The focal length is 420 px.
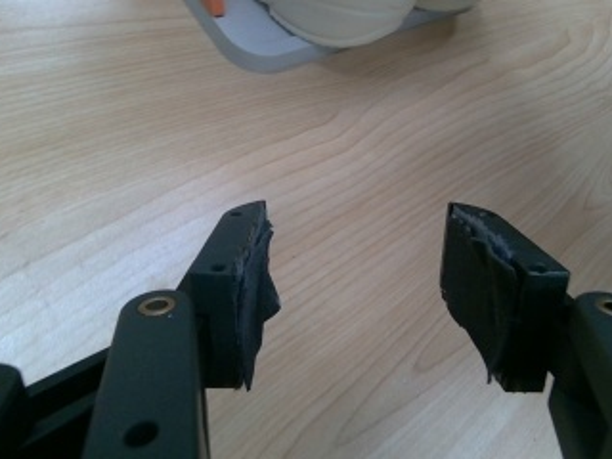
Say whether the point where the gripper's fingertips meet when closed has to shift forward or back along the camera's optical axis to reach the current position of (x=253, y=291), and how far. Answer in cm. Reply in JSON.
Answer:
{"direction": "back", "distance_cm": 2.5}

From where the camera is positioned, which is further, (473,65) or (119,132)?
(473,65)

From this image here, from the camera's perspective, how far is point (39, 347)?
0.462 ft

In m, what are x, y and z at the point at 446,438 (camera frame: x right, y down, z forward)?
(0.061, 0.092, 0.179)

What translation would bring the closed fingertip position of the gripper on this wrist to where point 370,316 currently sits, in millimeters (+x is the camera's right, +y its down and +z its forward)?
(17, 38, 78)

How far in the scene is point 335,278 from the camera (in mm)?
190

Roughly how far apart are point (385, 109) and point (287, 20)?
0.074 metres

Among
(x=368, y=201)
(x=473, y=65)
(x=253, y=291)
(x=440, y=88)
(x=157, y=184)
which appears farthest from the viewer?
(x=473, y=65)

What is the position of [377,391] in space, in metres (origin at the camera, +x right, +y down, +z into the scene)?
(0.031, 0.069, 0.176)

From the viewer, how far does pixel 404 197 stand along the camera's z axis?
0.736ft

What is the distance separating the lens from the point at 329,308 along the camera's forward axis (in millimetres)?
184

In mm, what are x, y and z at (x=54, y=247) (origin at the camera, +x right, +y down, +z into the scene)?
(-93, 7, 154)

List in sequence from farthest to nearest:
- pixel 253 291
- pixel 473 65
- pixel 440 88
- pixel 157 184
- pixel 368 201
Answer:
pixel 473 65 > pixel 440 88 > pixel 368 201 > pixel 157 184 > pixel 253 291

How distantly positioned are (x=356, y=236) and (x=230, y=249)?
12.7cm

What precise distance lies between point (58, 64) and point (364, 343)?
7.18 inches

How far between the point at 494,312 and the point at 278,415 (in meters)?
0.107

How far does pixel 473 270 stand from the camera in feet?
0.290

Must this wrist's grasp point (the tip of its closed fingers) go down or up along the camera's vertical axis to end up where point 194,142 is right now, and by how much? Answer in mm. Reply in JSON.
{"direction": "up", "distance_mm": 42}

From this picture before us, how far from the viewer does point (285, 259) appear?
0.608 ft

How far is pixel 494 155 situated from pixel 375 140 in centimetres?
8.9

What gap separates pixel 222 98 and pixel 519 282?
0.173 m

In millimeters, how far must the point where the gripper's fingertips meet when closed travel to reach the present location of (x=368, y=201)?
106

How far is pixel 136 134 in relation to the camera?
0.184 m

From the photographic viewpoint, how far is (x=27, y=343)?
5.51 inches

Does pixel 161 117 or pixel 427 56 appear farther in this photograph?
pixel 427 56

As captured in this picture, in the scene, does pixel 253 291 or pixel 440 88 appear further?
pixel 440 88

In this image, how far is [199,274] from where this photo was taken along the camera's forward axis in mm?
75
